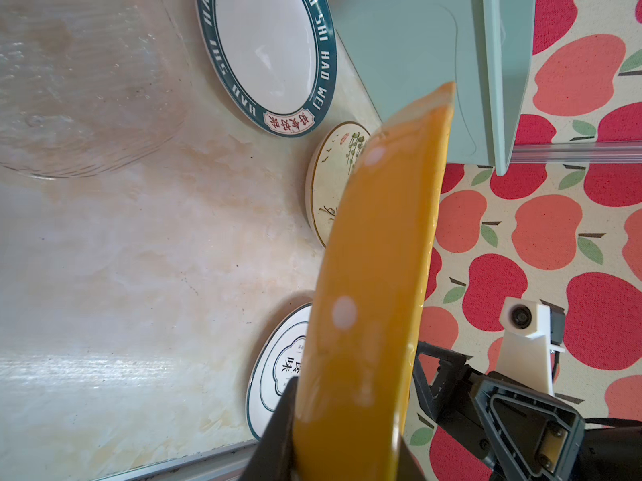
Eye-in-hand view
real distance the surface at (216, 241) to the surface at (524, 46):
55.8 cm
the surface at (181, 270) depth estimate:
25.4 cm
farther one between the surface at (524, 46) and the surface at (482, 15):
the surface at (524, 46)
